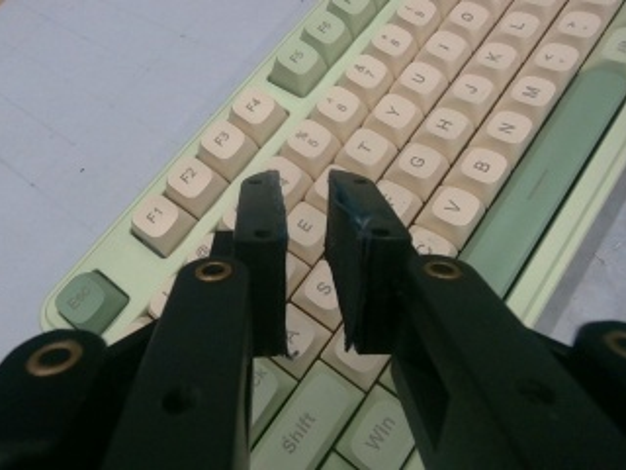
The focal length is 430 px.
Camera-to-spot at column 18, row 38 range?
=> Around 26.6 cm
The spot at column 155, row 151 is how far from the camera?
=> Around 21.1 cm
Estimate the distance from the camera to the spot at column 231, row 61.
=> Around 23.1 cm
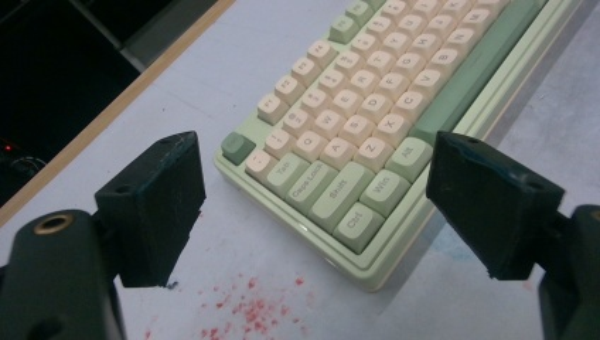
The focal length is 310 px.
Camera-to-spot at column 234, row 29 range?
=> Around 38.6 cm
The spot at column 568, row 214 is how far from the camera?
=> Around 14.3 cm
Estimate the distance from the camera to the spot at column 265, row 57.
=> Around 32.4 cm
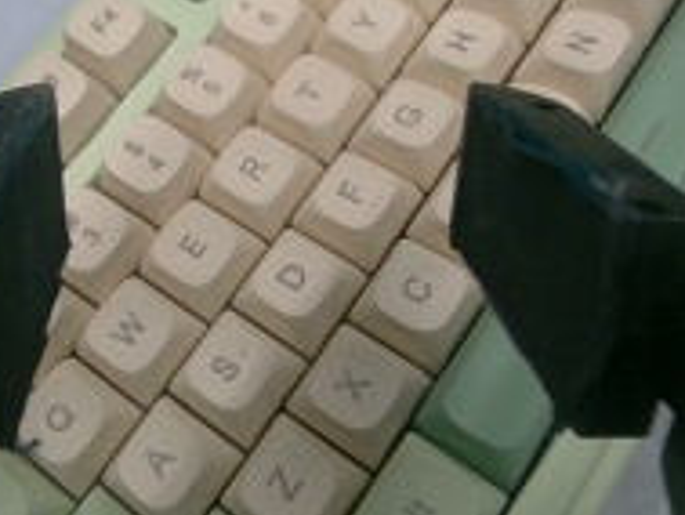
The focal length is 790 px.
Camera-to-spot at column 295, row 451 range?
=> Around 12.7 cm
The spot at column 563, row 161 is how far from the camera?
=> Around 8.8 cm
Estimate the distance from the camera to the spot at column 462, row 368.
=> Around 13.1 cm
